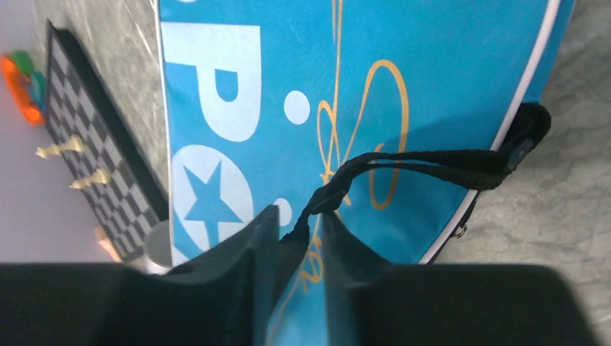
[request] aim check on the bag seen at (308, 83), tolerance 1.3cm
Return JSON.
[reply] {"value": false}
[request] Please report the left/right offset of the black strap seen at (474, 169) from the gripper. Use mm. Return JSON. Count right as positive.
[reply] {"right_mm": 63}
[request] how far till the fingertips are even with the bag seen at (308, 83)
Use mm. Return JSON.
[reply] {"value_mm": 57}
